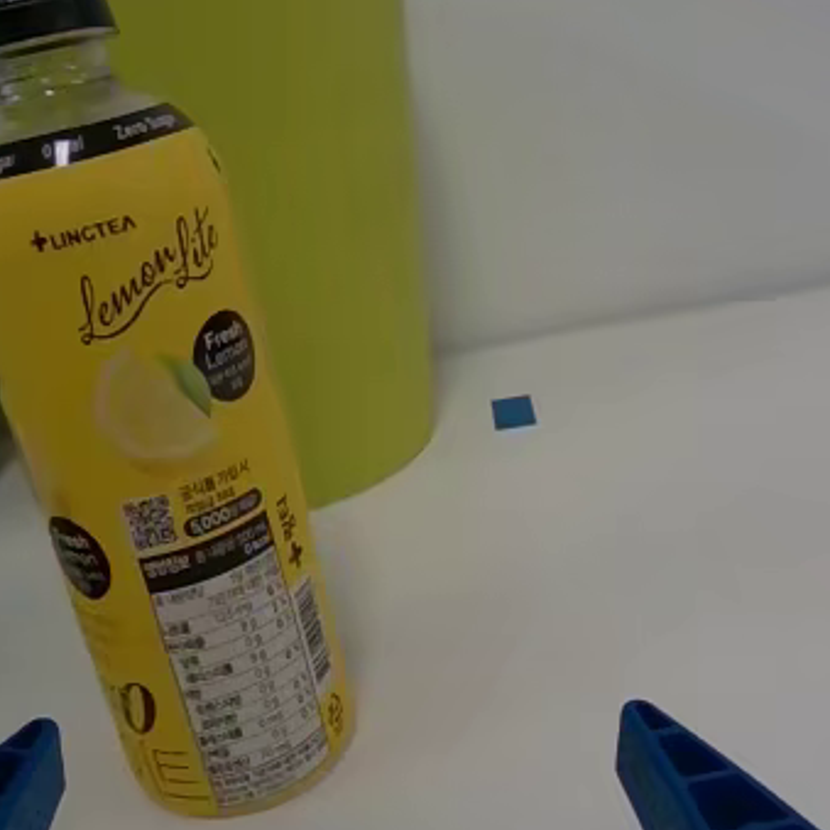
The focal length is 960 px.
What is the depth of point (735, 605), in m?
0.288
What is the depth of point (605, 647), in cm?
28.2
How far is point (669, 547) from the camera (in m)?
0.325
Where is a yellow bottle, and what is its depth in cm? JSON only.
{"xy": [106, 287], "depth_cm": 19.0}
